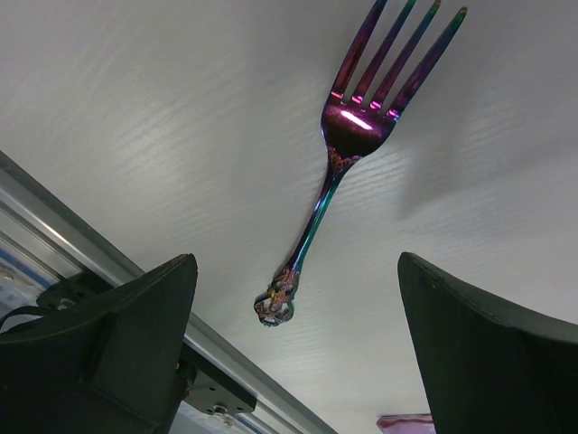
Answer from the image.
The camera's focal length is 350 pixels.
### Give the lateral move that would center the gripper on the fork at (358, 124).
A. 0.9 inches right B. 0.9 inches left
A

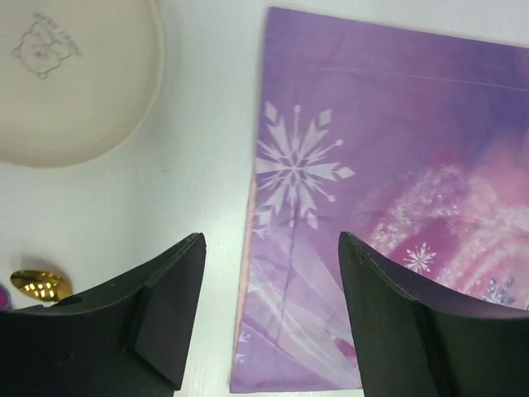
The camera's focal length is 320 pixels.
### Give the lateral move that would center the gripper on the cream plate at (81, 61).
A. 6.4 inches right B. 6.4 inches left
B

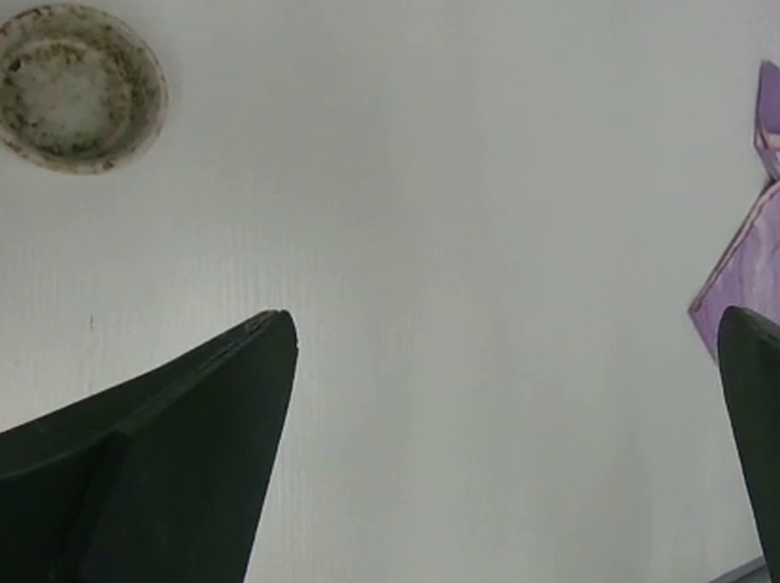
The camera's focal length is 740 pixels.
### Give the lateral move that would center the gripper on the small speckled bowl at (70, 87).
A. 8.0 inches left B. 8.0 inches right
A

